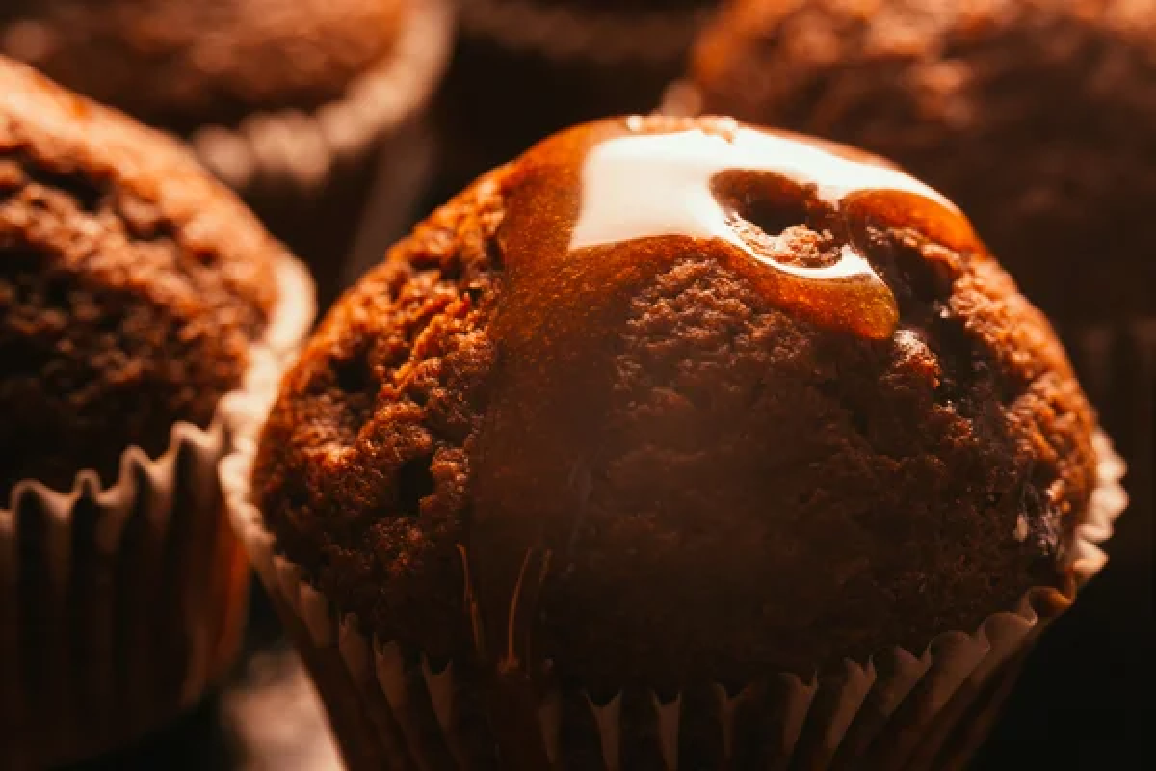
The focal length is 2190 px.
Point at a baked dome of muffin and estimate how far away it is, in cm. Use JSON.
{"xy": [677, 419], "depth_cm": 17.8}
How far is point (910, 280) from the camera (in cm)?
19.1
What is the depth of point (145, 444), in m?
0.212
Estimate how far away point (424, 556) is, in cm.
18.3
